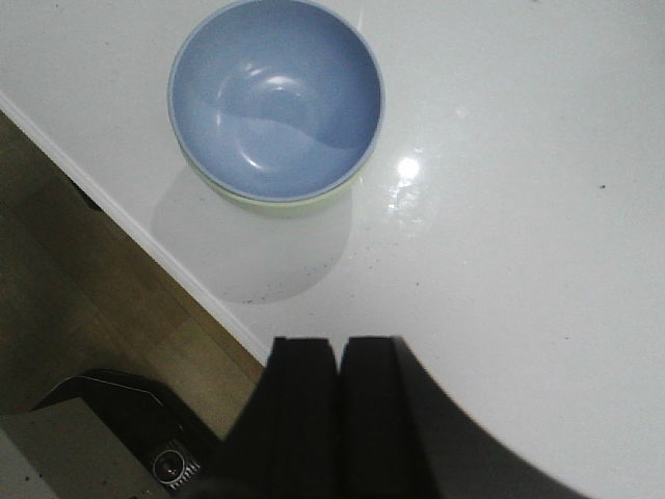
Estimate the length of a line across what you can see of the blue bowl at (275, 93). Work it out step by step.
Actual size ≈ 13.3 cm
Edge pixels: (168, 101), (381, 101)
Size in the image = 381 - 168 = 213 px
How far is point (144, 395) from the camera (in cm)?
93.9
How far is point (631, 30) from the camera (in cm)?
46.1
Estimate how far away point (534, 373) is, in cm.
33.6
